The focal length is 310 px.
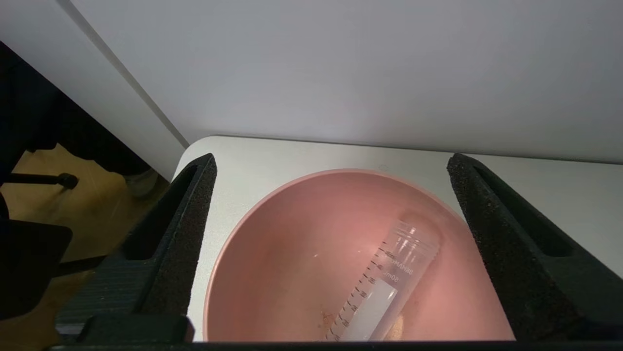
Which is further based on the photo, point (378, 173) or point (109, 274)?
point (378, 173)

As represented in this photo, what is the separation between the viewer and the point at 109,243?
44.13 inches

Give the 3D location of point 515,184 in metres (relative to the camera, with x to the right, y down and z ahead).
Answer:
(0.167, 0.009, 0.251)

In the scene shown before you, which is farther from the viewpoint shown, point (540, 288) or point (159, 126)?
point (159, 126)

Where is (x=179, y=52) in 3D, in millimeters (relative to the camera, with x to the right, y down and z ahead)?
(-89, -83, 217)

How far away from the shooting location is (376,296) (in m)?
0.208

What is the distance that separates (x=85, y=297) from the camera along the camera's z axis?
65mm

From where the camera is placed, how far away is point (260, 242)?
0.198 m

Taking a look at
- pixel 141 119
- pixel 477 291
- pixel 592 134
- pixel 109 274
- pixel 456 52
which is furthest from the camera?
pixel 141 119

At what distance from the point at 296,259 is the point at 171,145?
21.0cm

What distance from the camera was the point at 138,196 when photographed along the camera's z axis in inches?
45.60

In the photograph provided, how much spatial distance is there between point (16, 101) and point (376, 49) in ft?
2.556

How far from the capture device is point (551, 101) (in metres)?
0.203

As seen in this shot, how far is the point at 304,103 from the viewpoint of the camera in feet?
0.804

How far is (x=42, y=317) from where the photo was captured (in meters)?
1.007

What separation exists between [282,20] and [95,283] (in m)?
0.161

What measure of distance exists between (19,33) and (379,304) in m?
0.318

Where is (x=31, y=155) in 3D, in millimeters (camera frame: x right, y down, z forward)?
(-1219, -76, 1370)

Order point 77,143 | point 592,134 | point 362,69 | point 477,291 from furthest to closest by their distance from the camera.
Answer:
point 77,143 → point 592,134 → point 362,69 → point 477,291

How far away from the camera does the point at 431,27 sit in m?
0.170

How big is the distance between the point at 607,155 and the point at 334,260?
0.230 metres

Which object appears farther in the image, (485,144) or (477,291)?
(485,144)

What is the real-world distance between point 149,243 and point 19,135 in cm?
79.9
